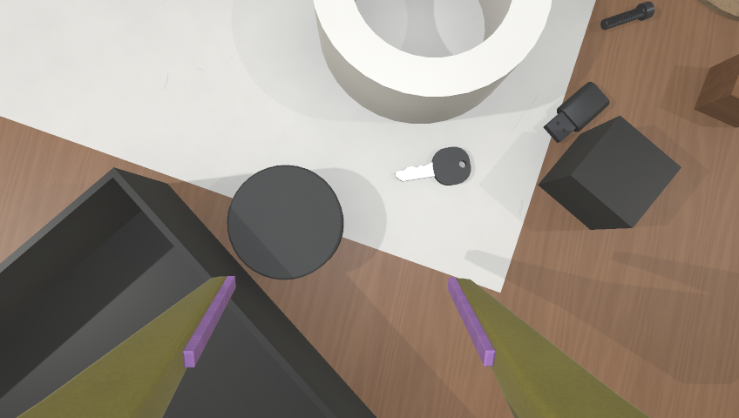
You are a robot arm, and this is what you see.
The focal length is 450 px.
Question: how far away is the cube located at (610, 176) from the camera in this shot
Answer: Roughly 21.4 cm.

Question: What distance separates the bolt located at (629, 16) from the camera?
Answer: Estimated at 25.3 cm.

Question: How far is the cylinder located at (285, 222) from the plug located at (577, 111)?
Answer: Roughly 16.8 cm in a straight line.

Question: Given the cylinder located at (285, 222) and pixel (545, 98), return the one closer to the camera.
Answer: The cylinder located at (285, 222).

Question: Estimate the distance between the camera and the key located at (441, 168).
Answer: Looks like 24.7 cm.

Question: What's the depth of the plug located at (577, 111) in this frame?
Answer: Estimated at 24.7 cm.

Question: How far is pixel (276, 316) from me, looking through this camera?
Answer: 22.6 cm or so.

